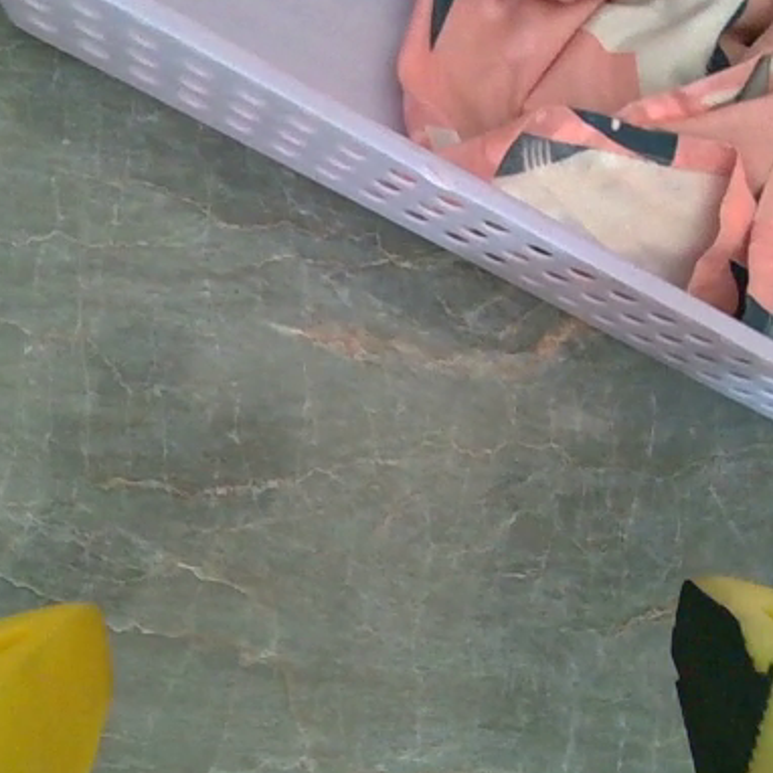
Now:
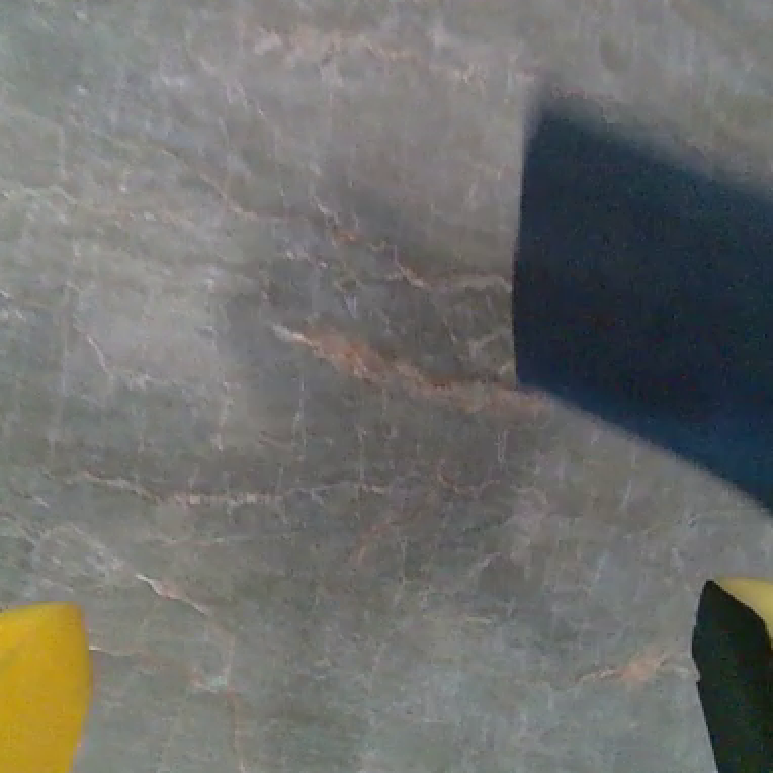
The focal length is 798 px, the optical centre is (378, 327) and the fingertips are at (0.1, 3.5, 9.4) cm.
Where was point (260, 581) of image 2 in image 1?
[293, 558]
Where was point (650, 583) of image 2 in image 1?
[690, 523]
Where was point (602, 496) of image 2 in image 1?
[624, 444]
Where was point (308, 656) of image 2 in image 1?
[348, 623]
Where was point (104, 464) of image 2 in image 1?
[135, 469]
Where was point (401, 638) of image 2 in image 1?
[438, 599]
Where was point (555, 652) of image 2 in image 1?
[597, 599]
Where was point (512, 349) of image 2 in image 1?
[509, 313]
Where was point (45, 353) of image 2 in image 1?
[68, 377]
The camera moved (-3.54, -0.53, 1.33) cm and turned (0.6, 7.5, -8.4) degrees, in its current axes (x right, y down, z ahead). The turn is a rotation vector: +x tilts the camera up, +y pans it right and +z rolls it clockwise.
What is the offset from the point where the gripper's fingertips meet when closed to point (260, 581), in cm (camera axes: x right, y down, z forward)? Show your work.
Match in image 1: (293, 558)
Lens distortion: small
Corrected for the turn = (293, 558) rotated by (-0.6, -7.5, 8.4) degrees = (150, 550)
Parallax in x = 150 - 260 = -110 px
Pixels from centre = 150 - 378 = -228 px
Depth = (focal length × move right - pixels from centre × move ahead) / parallax = (798 × (-3.54) - (-228) × 1.33) / (-110) = (-2824.92 - (-303.24)) / (-110) = -2521.68 / (-110) = 22.9 cm
Right of the camera = (x - centre x) × depth / focal length = (260 - 378) × 22.9 / 798 = -3.4 cm
Down from the camera = (y - centre y) × depth / focal length = (581 - 327) × 22.9 / 798 = 7.3 cm
Offset = (right, down, depth) - fingertips = (-3.4, 7.3, 22.9) - (0.1, 3.5, 9.4) = (-3.5, 3.8, 13.5) cm
Between the fingers? no
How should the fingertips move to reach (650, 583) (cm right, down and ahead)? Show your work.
Match in image 1: (690, 523)
Lens distortion: small
Corrected for the turn = (690, 523) rotated by (-0.6, -7.5, 8.4) degrees = (545, 559)
Parallax in x = 545 - 650 = -105 px
Pixels from centre = 545 - 378 = 167 px
Depth = (focal length × move right - pixels from centre × move ahead) / parallax = (798 × (-3.54) - 167 × 1.33) / (-105) = (-2824.92 - 222.11) / (-105) = -3047.03 / (-105) = 29.0 cm
Right of the camera ≈ 10.0 cm
Down from the camera ≈ 9.4 cm
Offset = (right, down, depth) - fingertips = (10.0, 9.4, 29.0) - (0.1, 3.5, 9.4) = (9.9, 5.9, 19.6) cm
Between the fingers? no
